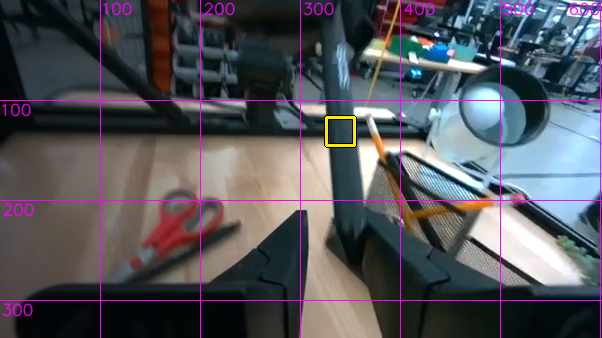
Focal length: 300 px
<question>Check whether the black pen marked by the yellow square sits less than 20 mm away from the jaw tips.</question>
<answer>No.</answer>
